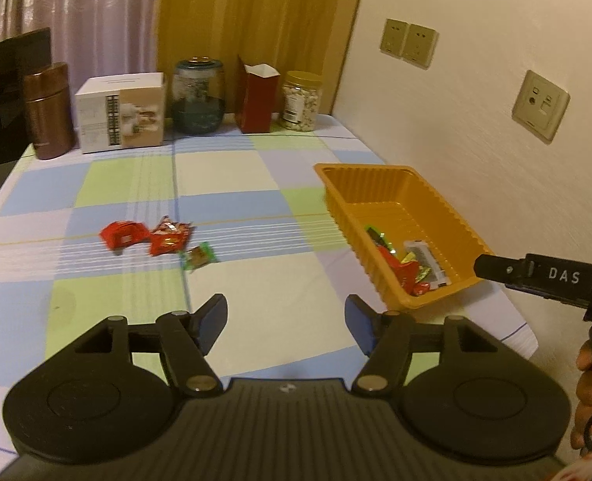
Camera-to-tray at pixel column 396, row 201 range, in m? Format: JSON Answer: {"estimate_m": 0.535}
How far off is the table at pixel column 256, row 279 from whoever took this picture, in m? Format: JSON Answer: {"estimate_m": 0.353}
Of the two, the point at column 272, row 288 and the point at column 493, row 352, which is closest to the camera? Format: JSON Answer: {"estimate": "point at column 493, row 352"}
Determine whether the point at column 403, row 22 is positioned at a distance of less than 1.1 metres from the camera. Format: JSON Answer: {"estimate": true}
